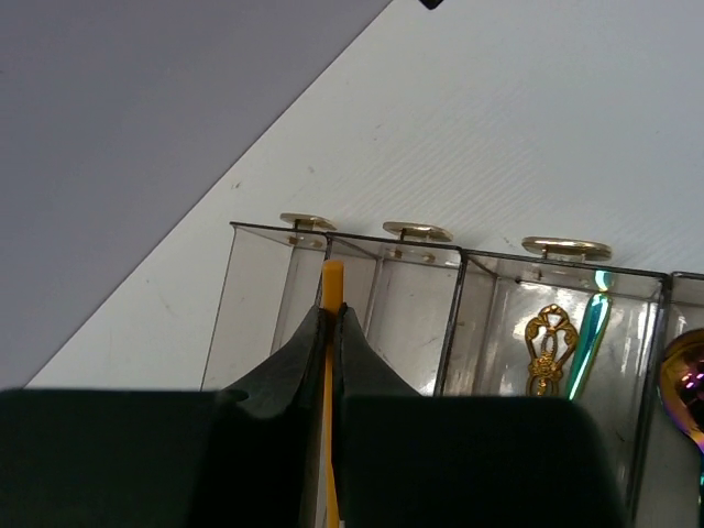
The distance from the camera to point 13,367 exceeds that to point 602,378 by 0.27 m.
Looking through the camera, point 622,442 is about 0.21 m away.
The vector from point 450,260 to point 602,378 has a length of 0.10 m.
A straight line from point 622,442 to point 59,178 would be 0.41 m long.
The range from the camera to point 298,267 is 0.33 m.
